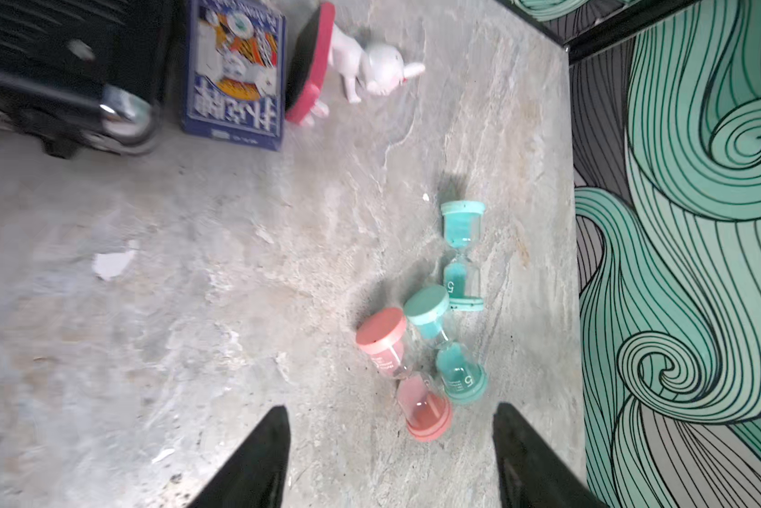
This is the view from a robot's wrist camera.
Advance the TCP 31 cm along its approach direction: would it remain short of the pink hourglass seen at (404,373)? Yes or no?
No.
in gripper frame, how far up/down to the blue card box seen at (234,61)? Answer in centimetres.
In the gripper's own frame, the vertical correction needed to align with the blue card box seen at (234,61) is 10 cm up.
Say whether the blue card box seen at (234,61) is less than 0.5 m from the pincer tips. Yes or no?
Yes.
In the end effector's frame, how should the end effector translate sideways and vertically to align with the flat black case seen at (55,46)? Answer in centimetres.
Shift 14 cm to the left and 10 cm up.
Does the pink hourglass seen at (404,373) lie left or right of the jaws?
Pretty sure it's right.
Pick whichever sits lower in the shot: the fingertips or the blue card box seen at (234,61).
The fingertips are lower in the shot.
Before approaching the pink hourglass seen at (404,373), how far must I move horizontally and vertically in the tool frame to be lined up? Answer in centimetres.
Aligning the claw with the pink hourglass seen at (404,373) in the end effector's frame takes 1 cm to the right and 13 cm down.
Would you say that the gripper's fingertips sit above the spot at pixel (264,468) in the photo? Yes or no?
Yes.
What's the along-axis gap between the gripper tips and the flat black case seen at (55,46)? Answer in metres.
0.08 m from the fingertips.
